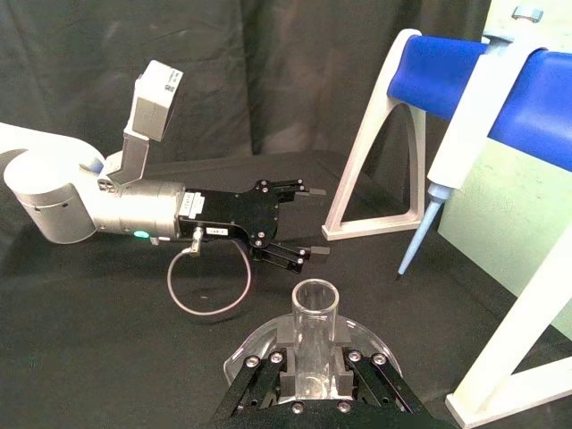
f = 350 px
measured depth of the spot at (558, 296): 222 millimeters
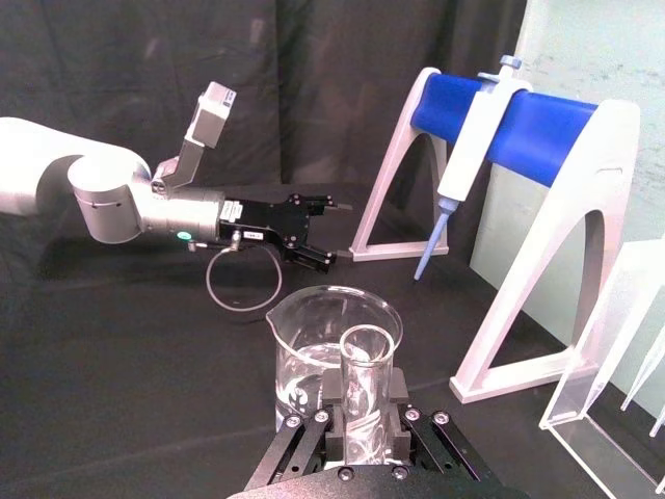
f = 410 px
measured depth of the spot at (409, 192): 970 millimeters
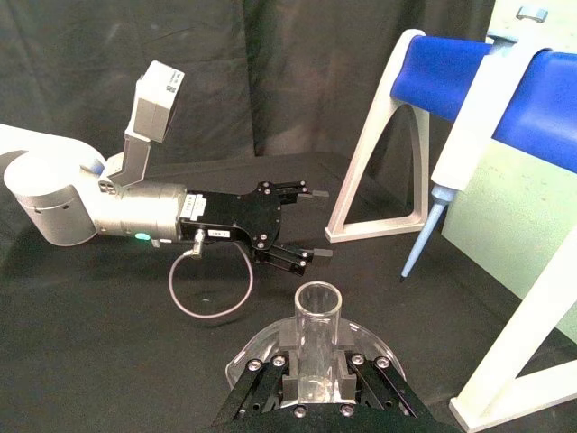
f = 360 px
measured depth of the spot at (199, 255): 324 millimeters
